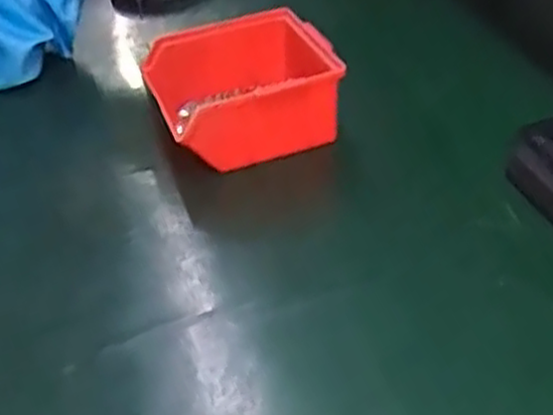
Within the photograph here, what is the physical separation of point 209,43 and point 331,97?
0.412 ft

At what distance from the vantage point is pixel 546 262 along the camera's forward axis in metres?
0.495

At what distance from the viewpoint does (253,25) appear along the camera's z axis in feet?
2.026

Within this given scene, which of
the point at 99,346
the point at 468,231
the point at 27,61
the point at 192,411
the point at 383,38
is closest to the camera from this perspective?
the point at 192,411

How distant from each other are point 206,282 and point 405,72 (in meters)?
0.337

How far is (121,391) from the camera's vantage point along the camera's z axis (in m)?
0.425

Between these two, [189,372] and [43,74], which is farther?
[43,74]

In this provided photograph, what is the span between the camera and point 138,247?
517 mm

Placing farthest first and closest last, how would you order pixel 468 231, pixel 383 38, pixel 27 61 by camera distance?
pixel 383 38 > pixel 27 61 > pixel 468 231

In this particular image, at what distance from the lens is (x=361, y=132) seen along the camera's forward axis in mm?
585

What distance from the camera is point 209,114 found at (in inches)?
20.50

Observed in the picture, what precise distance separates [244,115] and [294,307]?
0.495 feet

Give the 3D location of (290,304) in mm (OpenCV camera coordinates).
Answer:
(8, 58, 451)

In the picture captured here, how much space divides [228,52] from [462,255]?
26.1cm

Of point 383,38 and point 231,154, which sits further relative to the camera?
point 383,38

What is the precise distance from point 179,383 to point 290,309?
79mm

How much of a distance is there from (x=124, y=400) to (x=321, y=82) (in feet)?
0.844

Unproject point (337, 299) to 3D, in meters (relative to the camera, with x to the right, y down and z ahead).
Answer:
(0.036, 0.055, 0.453)

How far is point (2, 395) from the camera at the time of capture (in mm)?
432

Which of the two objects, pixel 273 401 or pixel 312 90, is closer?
pixel 273 401

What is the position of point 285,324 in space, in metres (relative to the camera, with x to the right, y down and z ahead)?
(0.005, 0.068, 0.440)

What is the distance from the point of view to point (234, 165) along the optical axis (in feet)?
1.829

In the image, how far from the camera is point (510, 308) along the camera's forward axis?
0.458 m
